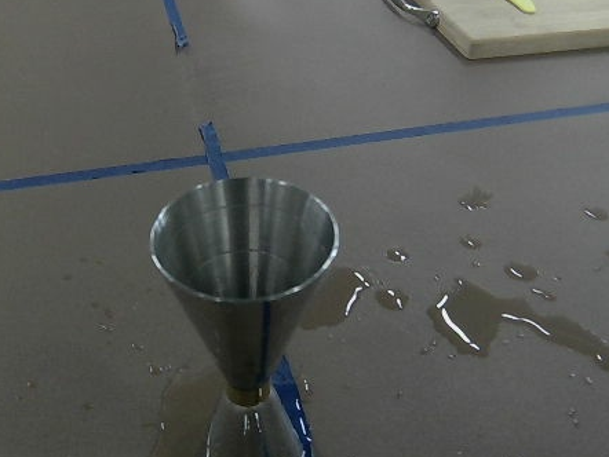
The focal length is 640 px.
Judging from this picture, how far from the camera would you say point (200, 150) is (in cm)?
39.5

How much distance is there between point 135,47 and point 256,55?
0.096 metres

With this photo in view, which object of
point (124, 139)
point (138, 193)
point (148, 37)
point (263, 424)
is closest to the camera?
point (263, 424)

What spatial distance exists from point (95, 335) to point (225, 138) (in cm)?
16.7

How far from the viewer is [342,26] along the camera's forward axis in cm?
54.0

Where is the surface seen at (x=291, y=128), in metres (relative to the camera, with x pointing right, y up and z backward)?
(-0.009, 0.065, -0.418)

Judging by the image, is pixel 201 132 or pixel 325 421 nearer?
pixel 325 421

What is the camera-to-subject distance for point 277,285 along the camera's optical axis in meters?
0.187

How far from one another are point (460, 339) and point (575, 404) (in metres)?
0.052

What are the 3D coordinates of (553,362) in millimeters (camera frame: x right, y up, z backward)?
(108, -58, -280)

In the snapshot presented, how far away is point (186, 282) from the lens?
0.175 m

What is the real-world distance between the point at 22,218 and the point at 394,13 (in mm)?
371

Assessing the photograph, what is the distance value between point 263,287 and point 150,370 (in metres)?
0.105

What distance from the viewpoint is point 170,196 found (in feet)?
1.181

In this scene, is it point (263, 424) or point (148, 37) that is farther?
point (148, 37)

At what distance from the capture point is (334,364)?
0.276 meters

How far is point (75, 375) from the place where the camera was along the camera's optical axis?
0.266m

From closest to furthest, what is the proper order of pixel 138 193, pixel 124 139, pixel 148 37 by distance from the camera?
1. pixel 138 193
2. pixel 124 139
3. pixel 148 37

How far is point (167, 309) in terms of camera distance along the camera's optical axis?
29.6 cm

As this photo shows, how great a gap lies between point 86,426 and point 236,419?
0.250 feet

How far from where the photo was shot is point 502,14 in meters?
0.527

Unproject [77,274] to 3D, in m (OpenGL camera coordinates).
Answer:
(-0.111, -0.023, -0.311)

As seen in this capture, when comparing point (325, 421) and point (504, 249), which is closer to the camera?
point (325, 421)
